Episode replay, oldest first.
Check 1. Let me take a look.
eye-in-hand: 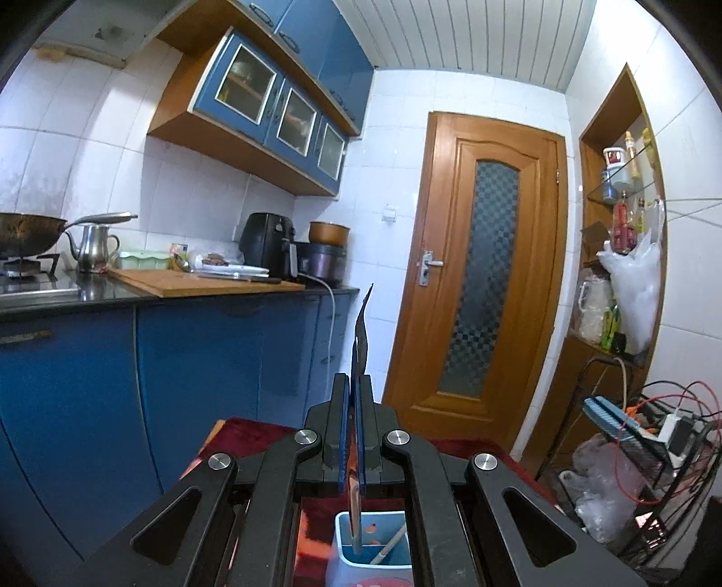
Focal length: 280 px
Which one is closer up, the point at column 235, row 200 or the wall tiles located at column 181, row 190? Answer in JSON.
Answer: {"value": "wall tiles located at column 181, row 190"}
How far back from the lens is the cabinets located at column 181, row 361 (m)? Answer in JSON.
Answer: {"value_m": 0.588}
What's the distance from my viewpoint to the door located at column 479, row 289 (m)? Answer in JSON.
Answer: {"value_m": 1.337}
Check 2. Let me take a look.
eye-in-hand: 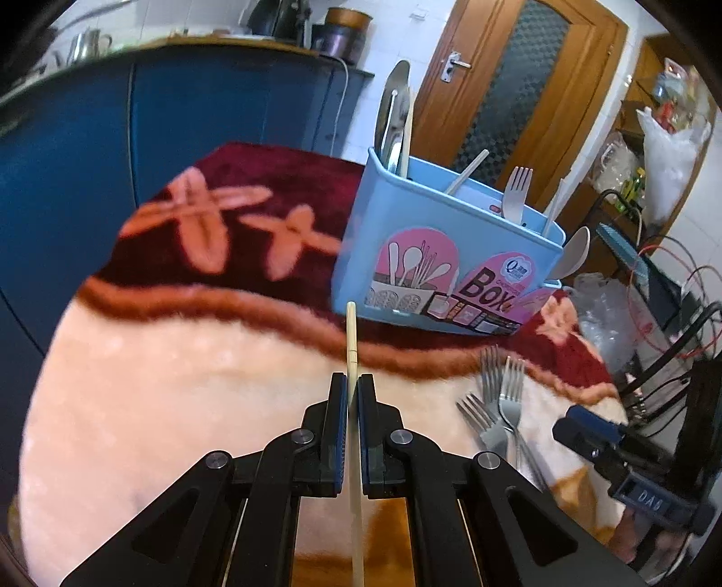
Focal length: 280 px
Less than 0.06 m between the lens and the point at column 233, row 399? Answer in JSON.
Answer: {"value": false}
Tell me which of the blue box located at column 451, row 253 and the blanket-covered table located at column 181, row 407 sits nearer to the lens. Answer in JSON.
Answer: {"value": "blanket-covered table"}
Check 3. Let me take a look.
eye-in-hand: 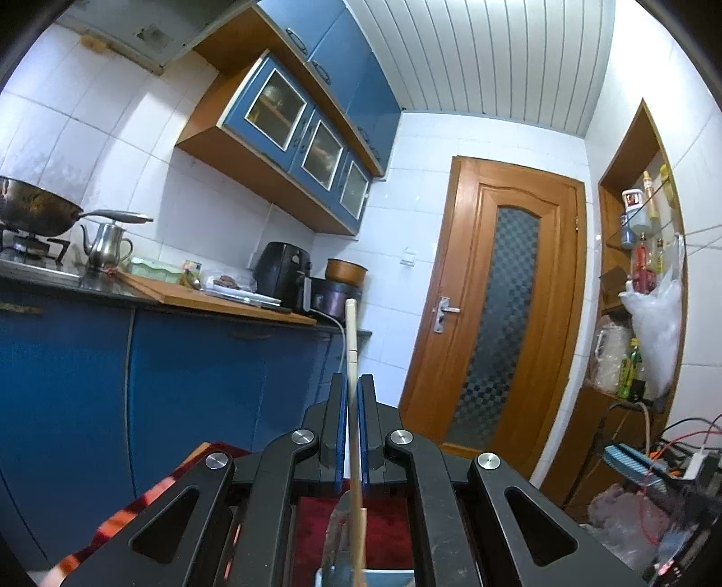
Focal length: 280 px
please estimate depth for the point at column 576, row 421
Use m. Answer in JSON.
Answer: {"value_m": 0.900}
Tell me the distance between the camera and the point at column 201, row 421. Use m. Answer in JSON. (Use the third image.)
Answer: {"value_m": 0.625}
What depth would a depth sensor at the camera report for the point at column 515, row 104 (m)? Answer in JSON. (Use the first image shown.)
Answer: {"value_m": 1.157}
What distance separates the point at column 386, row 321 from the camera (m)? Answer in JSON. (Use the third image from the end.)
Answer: {"value_m": 1.568}
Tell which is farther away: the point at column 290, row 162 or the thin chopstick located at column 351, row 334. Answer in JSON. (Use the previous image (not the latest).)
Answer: {"value": "point at column 290, row 162"}
